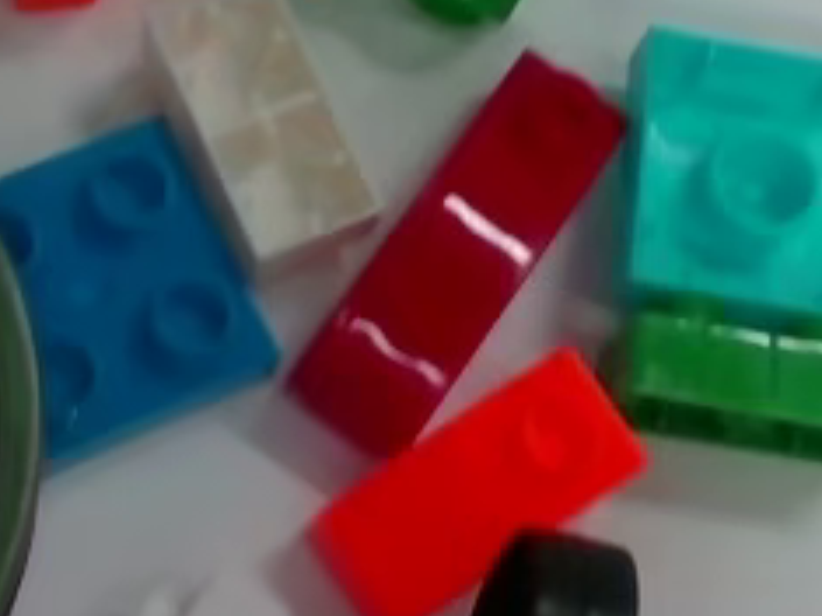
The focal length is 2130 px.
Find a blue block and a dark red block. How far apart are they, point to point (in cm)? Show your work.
Blue block: pixel (148, 330), depth ≈ 22.6 cm
Dark red block: pixel (529, 155), depth ≈ 24.1 cm
Offset in the image plane ≈ 4.6 cm
Depth offset = 24.1 - 22.6 = 1.5 cm
Straight-line distance = √(offset in the image plane² + depth offset²) = √(4.6² + 1.5²) = 4.8 cm
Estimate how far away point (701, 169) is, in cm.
24.4
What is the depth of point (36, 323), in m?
0.224
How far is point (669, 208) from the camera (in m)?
0.242
